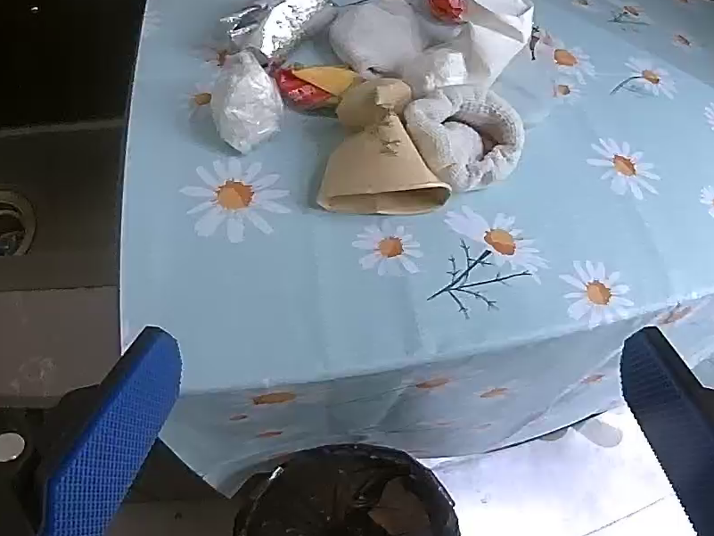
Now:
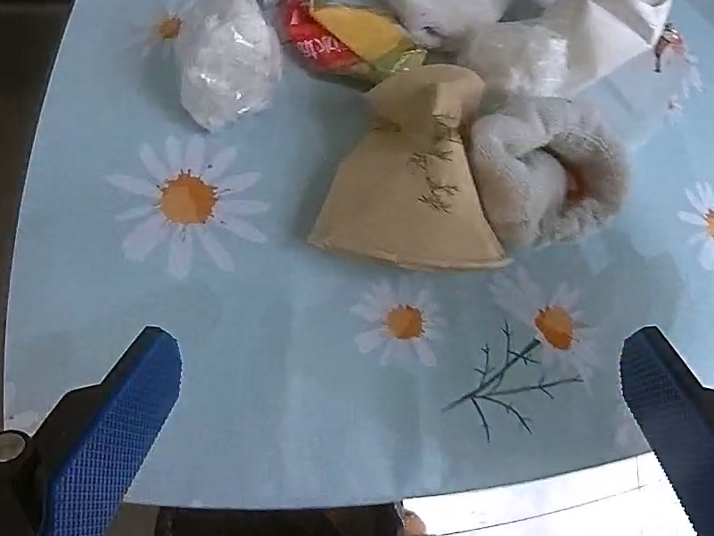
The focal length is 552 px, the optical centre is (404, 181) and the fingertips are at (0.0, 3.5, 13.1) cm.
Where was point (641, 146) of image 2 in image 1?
[544, 118]
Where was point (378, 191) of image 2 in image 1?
[354, 158]
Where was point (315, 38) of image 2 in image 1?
[299, 87]
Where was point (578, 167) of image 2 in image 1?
[484, 128]
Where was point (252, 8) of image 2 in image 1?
[258, 68]
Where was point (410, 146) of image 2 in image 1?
[369, 130]
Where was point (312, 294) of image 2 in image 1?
[326, 238]
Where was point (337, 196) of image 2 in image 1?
[330, 173]
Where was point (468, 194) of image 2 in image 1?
[409, 148]
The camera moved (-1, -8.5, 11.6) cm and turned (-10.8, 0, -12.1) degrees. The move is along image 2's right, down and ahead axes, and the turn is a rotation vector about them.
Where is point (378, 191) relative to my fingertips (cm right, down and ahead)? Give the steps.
Match in image 1: (354, 158)
Lens distortion: small
Corrected for the turn = (354, 158) rotated by (10.8, 0, 12.1) degrees = (370, 42)
Shift in y = 42 - 191 = -149 px
Pixels from centre = 42 - 181 = -139 px
Depth = (focal length · move down - pixels from centre · move ahead) / shift = (552 · (-8.5) - (-139) · 11.6) / (-149) = (-4692 - (-1612.4)) / (-149) = -3079.6 / (-149) = 20.7 cm
Right of the camera = (x - centre x) · depth / focal length = (378 - 404) · 20.7 / 552 = -1.0 cm
Down from the camera = (y - centre y) · depth / focal length = (191 - 181) · 20.7 / 552 = 0.4 cm
Offset = (right, down, depth) - fingertips = (-1.0, 0.4, 20.7) - (0.0, 3.5, 13.1) = (-1.0, -3.1, 7.6) cm
Between the fingers? no
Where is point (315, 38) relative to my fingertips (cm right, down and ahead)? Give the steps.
Match in image 1: (299, 87)
Lens distortion: small
Corrected for the turn = (299, 87) rotated by (10.8, 0, 12.1) degrees = (328, -46)
Shift in y = -46 - 38 = -84 px
Pixels from centre = -46 - 181 = -227 px
Depth = (focal length · move down - pixels from centre · move ahead) / shift = (552 · (-8.5) - (-227) · 11.6) / (-84) = (-4692 - (-2633.2)) / (-84) = -2058.8 / (-84) = 24.5 cm
Right of the camera ≈ -4.1 cm
Down from the camera ≈ -6.5 cm
Offset = (right, down, depth) - fingertips = (-4.1, -6.5, 24.5) - (0.0, 3.5, 13.1) = (-4.1, -10.0, 11.4) cm
Between the fingers? no
